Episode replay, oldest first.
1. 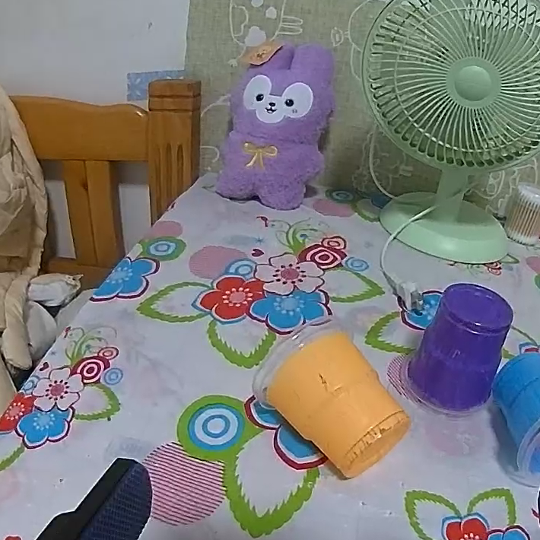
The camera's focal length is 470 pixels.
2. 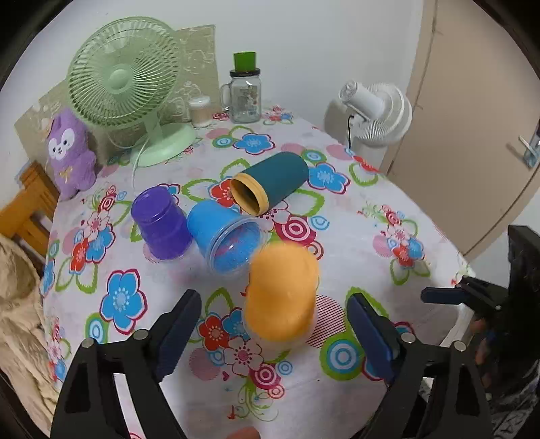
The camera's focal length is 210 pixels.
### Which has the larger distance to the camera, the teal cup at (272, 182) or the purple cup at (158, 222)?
The teal cup.

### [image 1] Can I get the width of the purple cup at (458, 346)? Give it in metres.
0.059 meters.

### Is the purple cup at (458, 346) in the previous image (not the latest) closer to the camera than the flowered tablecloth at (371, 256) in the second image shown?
No.

